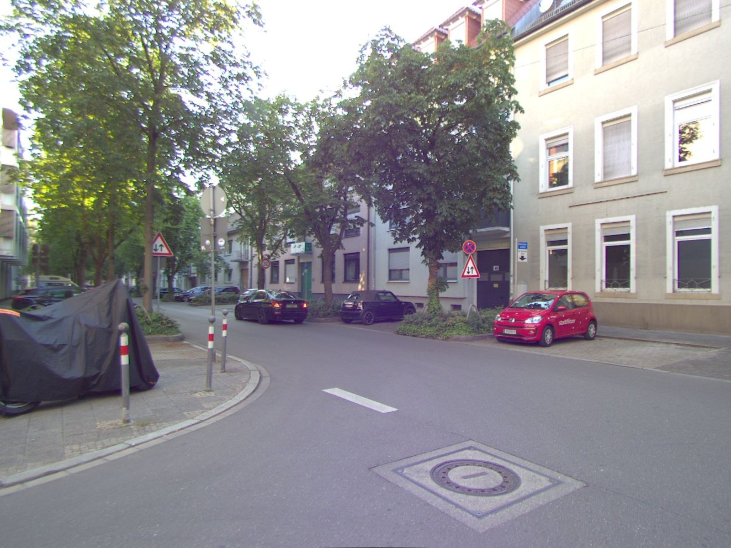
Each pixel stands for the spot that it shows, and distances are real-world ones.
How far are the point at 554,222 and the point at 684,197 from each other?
4.61 metres

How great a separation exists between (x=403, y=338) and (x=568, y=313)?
4820 millimetres

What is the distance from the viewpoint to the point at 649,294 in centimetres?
1504

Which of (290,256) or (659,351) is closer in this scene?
(659,351)

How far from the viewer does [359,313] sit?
19.1m

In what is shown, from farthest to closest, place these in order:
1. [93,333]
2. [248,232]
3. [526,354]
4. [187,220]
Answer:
[187,220] > [248,232] > [526,354] > [93,333]

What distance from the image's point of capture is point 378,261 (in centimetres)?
2777

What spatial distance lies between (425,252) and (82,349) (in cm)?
1073

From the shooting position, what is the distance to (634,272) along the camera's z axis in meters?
15.4

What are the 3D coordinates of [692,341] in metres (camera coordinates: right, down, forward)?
(8.88, 1.76, 11.94)

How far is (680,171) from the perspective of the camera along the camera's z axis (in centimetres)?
1434

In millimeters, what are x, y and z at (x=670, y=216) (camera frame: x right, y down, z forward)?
(10131, -1839, 14634)

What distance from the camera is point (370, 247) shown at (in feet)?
93.5

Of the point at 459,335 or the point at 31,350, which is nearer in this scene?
the point at 31,350

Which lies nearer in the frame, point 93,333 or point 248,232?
point 93,333

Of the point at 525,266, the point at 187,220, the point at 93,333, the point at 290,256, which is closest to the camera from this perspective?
the point at 93,333

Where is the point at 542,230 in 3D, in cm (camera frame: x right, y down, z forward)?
(739, -175, 1861)

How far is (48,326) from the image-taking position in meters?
5.63

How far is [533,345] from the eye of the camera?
1166cm

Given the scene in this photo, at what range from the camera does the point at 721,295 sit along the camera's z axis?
13.4 metres

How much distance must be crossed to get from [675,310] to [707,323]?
0.93 meters

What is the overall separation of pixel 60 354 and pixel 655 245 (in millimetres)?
16485

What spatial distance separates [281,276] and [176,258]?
14322mm
